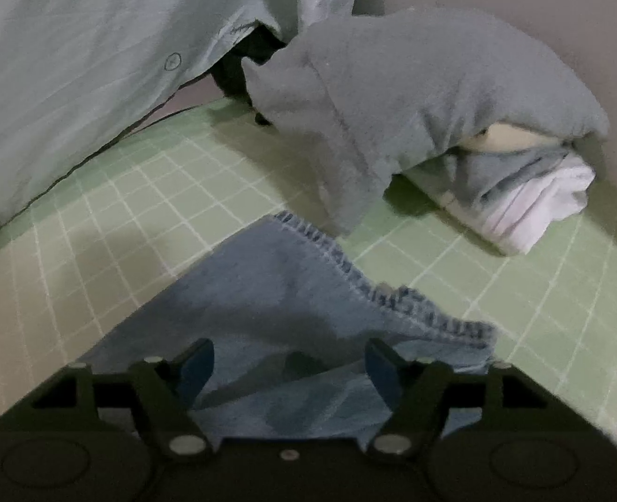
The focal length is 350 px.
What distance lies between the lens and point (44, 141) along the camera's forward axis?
29.3 cm

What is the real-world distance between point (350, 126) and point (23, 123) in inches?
13.04

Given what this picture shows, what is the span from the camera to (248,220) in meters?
0.30

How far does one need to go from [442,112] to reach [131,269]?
26.7cm

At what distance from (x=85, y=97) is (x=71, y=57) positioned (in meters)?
0.06

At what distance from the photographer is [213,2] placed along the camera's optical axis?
1.183 ft

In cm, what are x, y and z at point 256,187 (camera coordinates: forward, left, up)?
(33.3, 5.1, 6.2)

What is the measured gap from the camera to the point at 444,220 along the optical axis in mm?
295

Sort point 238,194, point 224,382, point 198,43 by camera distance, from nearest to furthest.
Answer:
point 224,382
point 238,194
point 198,43

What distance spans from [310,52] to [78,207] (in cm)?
29.8

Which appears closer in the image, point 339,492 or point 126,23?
point 339,492

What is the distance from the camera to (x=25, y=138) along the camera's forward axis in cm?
26.6

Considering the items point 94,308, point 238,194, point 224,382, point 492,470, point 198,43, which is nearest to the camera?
point 492,470

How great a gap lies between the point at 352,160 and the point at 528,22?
383 millimetres

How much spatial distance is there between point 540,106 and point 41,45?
444mm

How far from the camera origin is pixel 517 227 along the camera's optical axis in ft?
0.78

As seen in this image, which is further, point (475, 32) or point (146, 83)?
point (146, 83)

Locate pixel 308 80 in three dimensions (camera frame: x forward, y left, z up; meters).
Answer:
(0.252, -0.001, 0.136)

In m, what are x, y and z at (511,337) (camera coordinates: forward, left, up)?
(0.214, -0.147, -0.061)

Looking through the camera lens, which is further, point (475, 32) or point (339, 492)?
point (475, 32)

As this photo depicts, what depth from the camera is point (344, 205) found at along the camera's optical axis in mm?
245

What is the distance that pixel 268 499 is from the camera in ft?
0.14

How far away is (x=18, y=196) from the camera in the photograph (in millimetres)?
303
